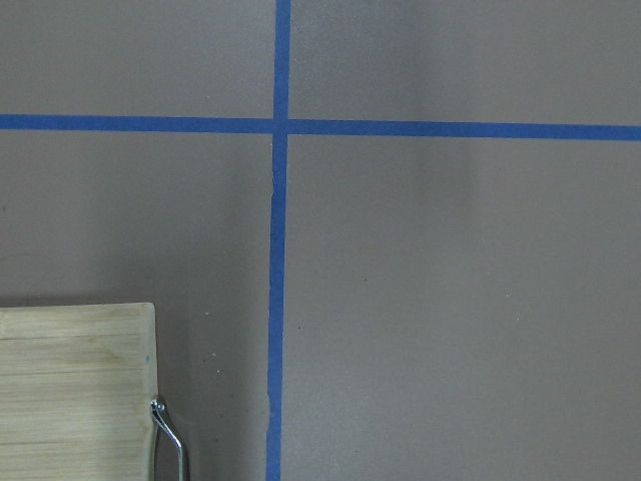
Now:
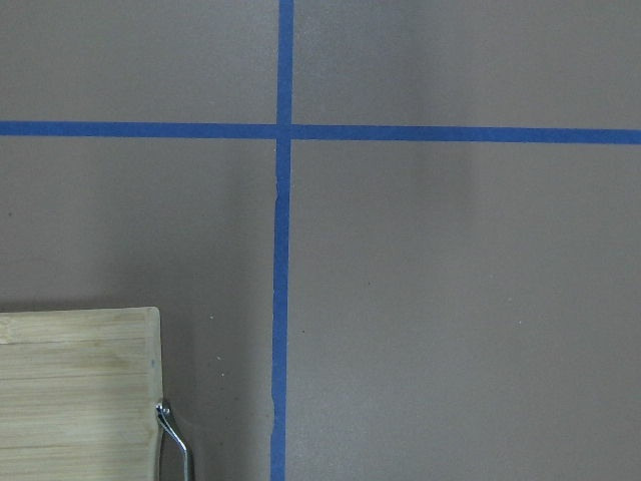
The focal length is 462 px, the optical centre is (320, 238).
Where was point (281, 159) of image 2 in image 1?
[278, 154]
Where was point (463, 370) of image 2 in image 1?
[460, 367]
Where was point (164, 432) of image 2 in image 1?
[159, 428]
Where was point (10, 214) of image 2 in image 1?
[4, 209]
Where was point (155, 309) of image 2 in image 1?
[150, 304]
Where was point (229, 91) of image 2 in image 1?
[226, 85]
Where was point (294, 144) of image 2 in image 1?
[291, 139]
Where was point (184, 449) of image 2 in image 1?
[179, 446]
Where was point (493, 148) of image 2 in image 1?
[492, 144]
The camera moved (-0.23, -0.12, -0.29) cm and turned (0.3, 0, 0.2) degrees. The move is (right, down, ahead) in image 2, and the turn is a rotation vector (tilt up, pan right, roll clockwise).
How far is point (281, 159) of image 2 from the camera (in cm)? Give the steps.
In image 1: (278, 154)
Lens distortion: small
With the camera's turn undone = (278, 154) rotated by (-0.3, 0, -0.2) degrees = (278, 157)
Shift in x = 278 - 281 = -3 px, too small to triangulate
Depth by eye: about 32.1 cm
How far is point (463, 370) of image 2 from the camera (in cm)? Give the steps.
In image 1: (460, 367)
Lens distortion: small
With the camera's turn undone = (460, 367) rotated by (-0.3, 0, -0.2) degrees = (461, 369)
Shift in x = 461 - 463 = -2 px, too small to triangulate
Depth by eye: about 32.3 cm
